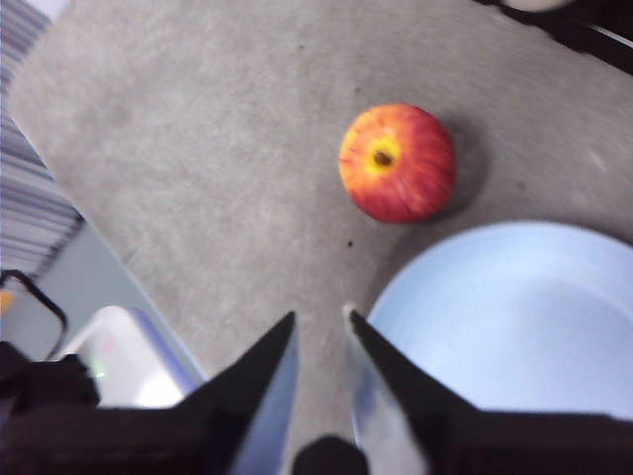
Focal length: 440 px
[request] Which lateral direction should the end effector move to get clear of the apple?
[reply] Left
[request] Up or down in the image: which way must the plate at column 514, row 317 move to reach the apple?
[reply] Up
[request] left or right: which way does the plate at column 514, row 317 go to reach the apple?
[reply] Left
[request] So if the arm pushes the gripper 3 inches forward, do the fingertips end up past the plate at column 514, row 317 or not? (Y/N)
[reply] N
